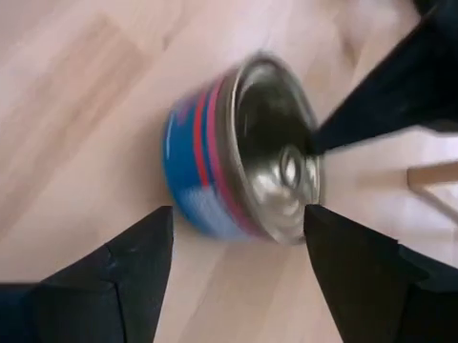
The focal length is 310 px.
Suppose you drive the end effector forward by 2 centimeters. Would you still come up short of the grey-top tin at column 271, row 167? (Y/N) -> Y.
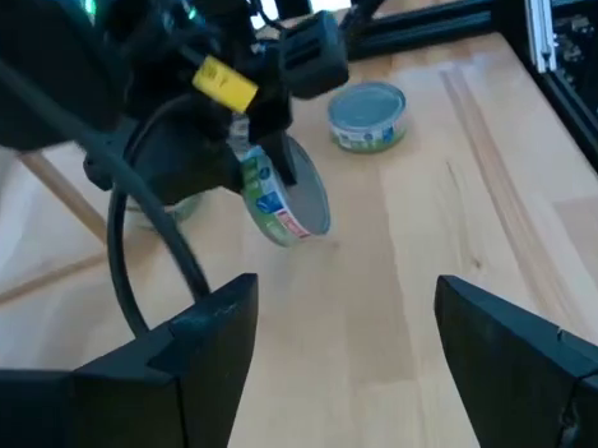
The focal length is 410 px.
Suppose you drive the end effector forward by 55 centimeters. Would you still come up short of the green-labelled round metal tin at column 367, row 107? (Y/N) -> N.
